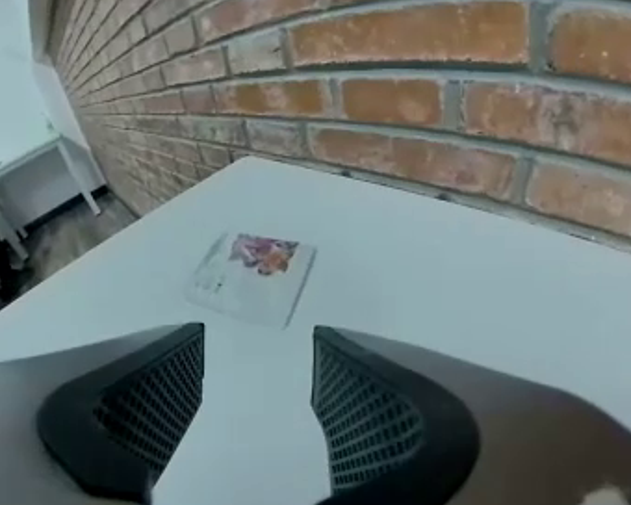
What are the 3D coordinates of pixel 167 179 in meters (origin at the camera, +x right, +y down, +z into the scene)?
(-0.453, -0.218, 0.762)

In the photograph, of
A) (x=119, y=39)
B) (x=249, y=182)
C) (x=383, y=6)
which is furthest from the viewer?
(x=119, y=39)

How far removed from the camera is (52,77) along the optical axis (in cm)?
135.7

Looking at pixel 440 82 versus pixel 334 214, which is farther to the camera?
pixel 334 214

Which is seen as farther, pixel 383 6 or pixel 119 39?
pixel 119 39

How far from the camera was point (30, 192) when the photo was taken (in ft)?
5.402

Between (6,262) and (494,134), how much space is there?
2.758 meters

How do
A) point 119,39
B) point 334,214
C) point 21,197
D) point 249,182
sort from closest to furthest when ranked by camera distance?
point 334,214 → point 249,182 → point 119,39 → point 21,197

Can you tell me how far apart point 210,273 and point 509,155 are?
0.870ft

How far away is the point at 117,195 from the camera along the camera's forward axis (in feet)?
6.190

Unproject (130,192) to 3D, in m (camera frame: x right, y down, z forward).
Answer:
(-1.044, -0.316, 1.344)

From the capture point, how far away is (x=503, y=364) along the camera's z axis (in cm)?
15.6

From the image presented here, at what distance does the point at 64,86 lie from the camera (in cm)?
135.2

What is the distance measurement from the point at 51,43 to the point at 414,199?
2.330 meters

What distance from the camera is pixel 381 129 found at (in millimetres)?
260

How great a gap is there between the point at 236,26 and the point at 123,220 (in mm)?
1981

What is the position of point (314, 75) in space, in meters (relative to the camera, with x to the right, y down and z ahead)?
(0.005, -0.187, 0.261)

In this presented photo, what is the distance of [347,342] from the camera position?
93mm

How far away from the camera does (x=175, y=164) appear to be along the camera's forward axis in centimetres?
65.1

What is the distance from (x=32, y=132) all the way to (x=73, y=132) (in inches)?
14.00

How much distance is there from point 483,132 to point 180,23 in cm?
44.8

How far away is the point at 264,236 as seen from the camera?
0.263 meters

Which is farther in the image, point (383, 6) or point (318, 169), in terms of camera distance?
point (318, 169)
